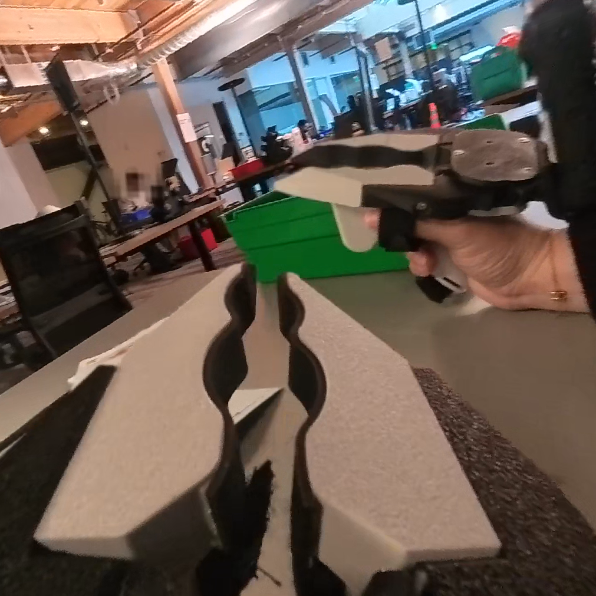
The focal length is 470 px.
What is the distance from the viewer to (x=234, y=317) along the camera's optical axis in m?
0.110

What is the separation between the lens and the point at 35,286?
1961 mm

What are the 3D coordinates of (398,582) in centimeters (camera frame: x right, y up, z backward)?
(1.2, -3.6, -5.9)

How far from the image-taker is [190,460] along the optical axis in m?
0.073

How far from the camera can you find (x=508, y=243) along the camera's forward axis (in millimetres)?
304

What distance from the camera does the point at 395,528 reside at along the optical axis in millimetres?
66

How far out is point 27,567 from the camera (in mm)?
57

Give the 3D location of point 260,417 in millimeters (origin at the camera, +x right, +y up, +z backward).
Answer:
(-27, -82, -315)

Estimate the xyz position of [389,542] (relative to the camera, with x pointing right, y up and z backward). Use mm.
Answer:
(12, -33, -63)

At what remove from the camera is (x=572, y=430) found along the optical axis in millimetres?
218

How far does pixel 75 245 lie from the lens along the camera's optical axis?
2.107 m

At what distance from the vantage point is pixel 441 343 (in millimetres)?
329
